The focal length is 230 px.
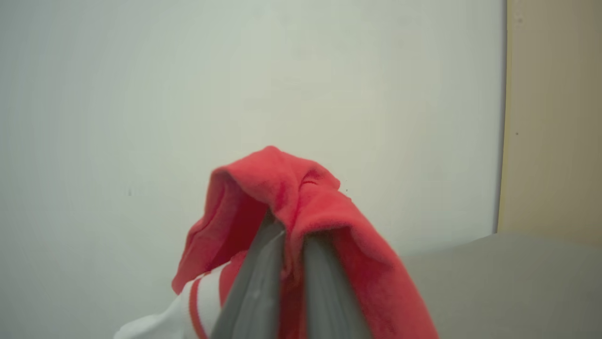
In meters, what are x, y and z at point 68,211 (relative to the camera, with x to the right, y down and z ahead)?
(-0.442, 0.081, 0.426)

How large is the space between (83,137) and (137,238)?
22.4 cm

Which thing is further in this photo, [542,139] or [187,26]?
[542,139]

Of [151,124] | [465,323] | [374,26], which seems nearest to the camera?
[465,323]

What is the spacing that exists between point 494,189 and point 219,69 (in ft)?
3.110

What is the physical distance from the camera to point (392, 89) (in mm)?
652

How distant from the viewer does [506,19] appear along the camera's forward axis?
0.666 metres

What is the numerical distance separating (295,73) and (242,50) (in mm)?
135

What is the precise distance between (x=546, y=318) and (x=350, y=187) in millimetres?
448

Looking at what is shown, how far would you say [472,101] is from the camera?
72.2 centimetres

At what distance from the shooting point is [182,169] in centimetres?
50.3

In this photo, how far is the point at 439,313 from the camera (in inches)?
14.51

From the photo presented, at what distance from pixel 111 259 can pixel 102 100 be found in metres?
0.321

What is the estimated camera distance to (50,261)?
423 millimetres

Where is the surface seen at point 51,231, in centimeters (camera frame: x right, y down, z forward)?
(-47.2, 11.9, 41.8)

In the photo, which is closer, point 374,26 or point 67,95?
point 67,95

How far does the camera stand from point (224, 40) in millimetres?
499

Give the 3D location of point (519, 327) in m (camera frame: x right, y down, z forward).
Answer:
(0.337, 0.240, 0.325)

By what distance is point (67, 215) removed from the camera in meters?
0.427

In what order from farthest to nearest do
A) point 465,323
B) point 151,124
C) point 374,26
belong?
point 374,26 > point 151,124 > point 465,323

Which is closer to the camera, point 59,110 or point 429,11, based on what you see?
point 59,110

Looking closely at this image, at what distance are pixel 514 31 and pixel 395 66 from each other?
40.3 cm

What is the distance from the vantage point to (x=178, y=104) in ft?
1.579
